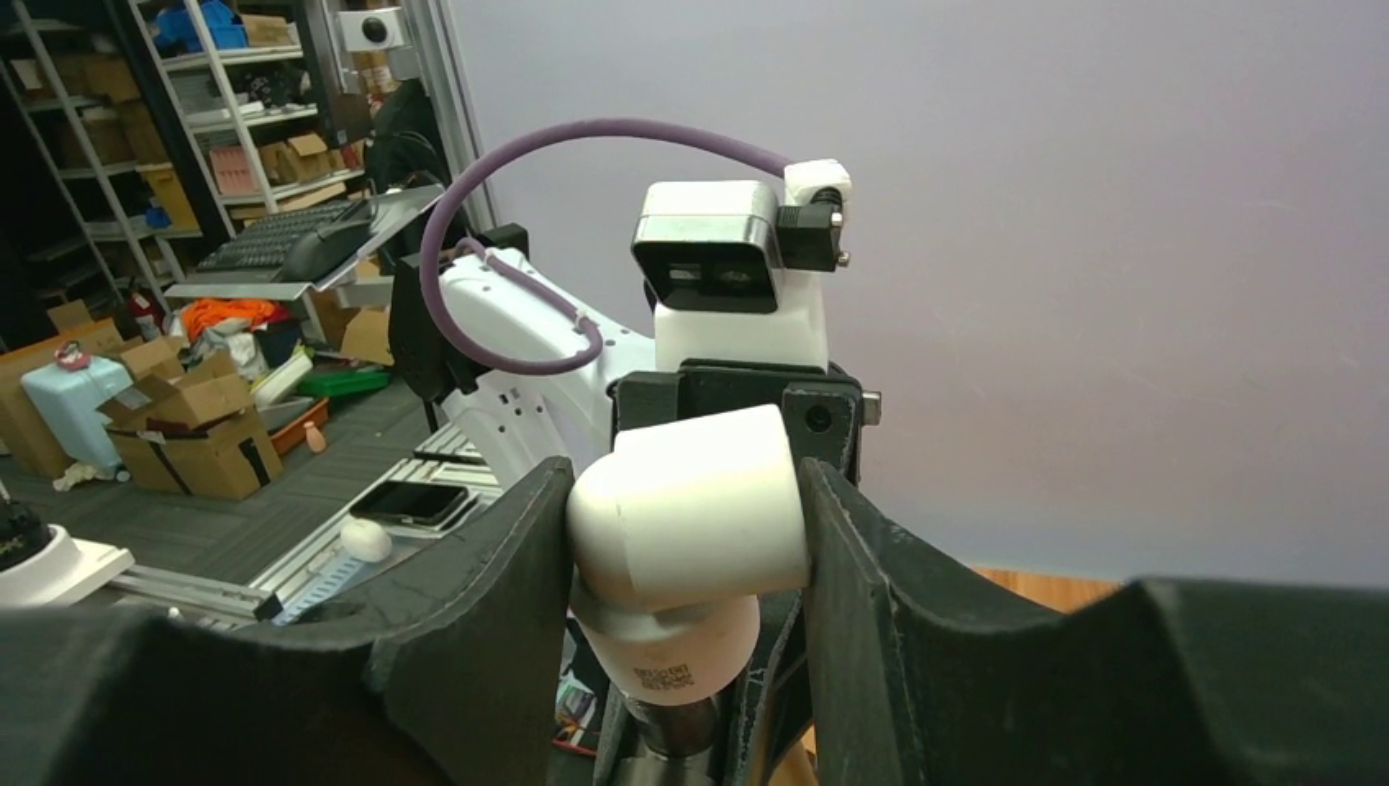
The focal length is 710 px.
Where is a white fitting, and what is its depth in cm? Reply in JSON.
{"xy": [687, 523], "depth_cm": 11.7}
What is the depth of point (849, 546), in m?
0.09
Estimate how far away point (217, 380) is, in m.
2.75
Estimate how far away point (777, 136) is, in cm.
64.8
